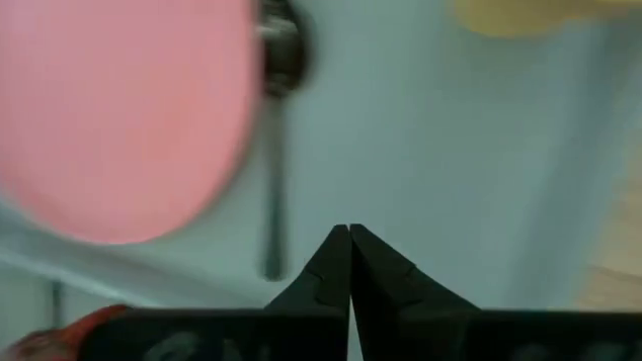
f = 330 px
Prompt: Which object, point x=214, y=232 or point x=533, y=123, has more distance to the camera?
Response: Point x=214, y=232

Prompt: How far does point x=20, y=35 lie from the point of view of this shot?
Response: 22.1 cm

Prompt: closer to camera: point x=597, y=211 or point x=114, y=239?
Response: Point x=597, y=211

Prompt: What's the z-distance of point x=189, y=42 from the camera?
Response: 19.3 cm

Prompt: Point x=597, y=211 and point x=533, y=123: distance?
Response: 5.6 cm

Prompt: How far away from the viewer does point x=202, y=168 sit?
Response: 20.2 cm

Prompt: What's the distance between point x=114, y=239 and point x=189, y=42?
Response: 14.2 cm

Prompt: how far is point x=202, y=168 from point x=214, y=232 in real life
Response: 4.9 cm

